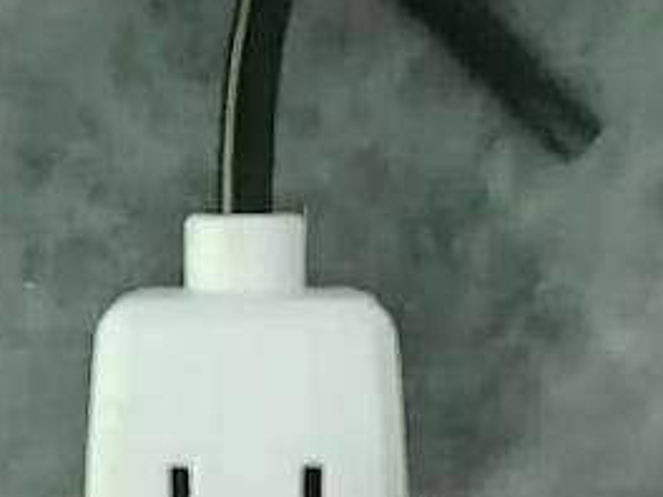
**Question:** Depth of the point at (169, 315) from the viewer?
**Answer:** 101 mm

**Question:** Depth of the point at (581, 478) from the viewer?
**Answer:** 137 mm

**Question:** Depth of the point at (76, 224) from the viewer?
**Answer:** 122 mm

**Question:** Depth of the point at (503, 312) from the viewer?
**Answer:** 131 mm

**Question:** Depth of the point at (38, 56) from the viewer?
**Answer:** 117 mm

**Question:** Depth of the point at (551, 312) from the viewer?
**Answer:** 131 mm

